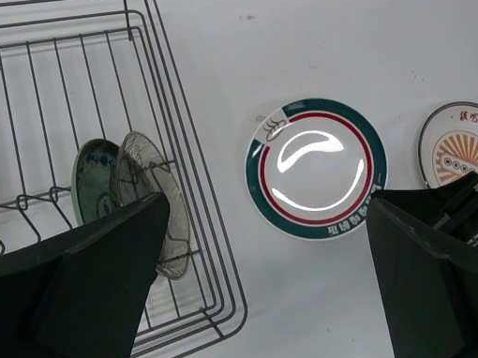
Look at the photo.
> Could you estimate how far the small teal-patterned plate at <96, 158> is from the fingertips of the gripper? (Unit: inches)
10.0 inches.
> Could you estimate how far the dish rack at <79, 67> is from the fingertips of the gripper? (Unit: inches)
16.7 inches.
